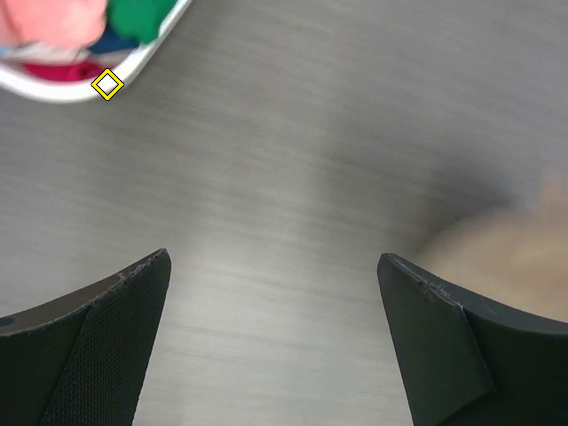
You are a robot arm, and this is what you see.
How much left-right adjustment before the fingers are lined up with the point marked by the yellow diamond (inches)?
5.3 inches to the left
